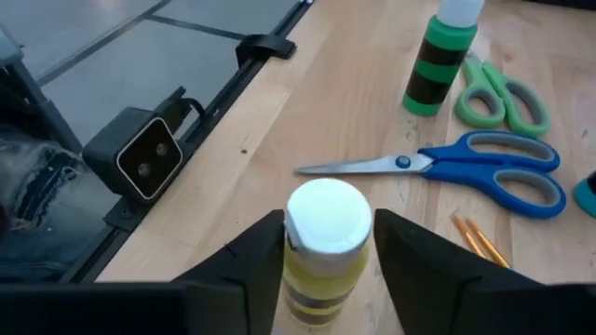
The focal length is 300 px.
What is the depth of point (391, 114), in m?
0.265
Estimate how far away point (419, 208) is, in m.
0.207
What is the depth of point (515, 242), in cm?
19.2
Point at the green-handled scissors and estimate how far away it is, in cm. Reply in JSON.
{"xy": [494, 87], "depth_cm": 27.9}
